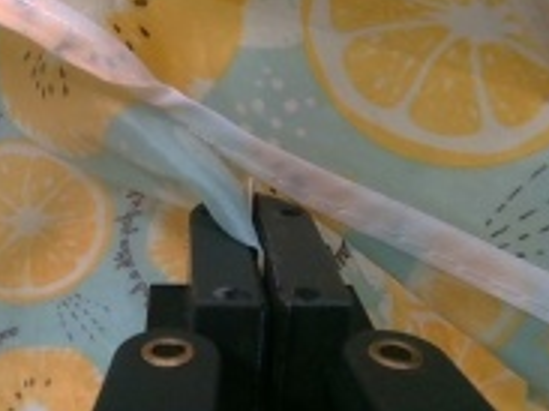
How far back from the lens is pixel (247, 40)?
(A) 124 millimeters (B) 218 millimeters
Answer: A
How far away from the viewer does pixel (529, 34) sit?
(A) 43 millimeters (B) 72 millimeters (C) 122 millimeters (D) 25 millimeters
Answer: C
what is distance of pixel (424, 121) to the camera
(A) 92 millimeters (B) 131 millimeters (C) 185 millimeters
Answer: B
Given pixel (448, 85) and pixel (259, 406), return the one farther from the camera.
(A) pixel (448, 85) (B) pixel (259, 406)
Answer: A
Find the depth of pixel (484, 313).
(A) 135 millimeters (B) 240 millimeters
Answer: A
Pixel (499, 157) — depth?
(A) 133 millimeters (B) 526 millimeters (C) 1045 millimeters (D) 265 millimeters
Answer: A
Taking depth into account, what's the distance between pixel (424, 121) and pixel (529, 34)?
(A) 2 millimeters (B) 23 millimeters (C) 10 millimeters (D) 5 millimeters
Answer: B
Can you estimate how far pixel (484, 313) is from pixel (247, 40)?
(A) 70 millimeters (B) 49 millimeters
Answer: A
